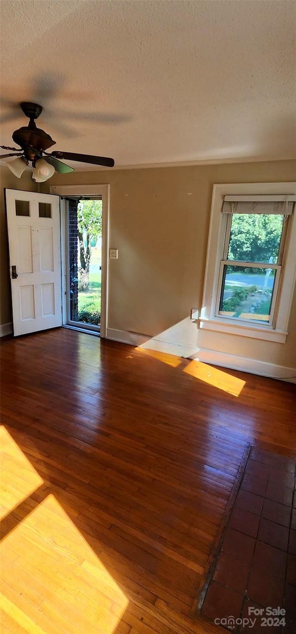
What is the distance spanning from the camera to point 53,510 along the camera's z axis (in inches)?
69.1

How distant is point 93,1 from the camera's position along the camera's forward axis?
3.79 feet

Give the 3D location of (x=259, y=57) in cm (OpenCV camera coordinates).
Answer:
(54, -126, 146)

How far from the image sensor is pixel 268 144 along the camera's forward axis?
9.25ft

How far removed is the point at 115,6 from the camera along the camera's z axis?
3.84 ft

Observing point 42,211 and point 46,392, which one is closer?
point 46,392

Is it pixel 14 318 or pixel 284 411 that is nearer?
pixel 284 411

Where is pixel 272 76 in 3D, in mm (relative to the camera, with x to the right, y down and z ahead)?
(674, -1306, 1629)

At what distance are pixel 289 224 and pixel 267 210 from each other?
292 mm

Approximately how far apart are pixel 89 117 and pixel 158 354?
287 centimetres

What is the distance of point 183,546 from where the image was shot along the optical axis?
1604 mm

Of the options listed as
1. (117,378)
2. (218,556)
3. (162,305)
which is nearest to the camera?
(218,556)

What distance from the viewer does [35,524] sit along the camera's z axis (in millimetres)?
1671

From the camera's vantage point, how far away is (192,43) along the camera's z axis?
4.52ft

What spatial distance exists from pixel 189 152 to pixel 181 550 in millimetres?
3422

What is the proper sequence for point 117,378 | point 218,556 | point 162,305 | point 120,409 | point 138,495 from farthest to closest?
point 162,305 > point 117,378 > point 120,409 > point 138,495 > point 218,556

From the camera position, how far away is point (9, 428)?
246cm

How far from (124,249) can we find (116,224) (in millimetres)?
364

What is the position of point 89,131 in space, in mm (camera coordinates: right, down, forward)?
(-521, -1664, 2691)

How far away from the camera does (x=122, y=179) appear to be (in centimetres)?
410

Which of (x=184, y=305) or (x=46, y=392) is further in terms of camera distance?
(x=184, y=305)

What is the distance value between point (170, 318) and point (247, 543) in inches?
109

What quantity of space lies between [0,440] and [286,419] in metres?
2.50
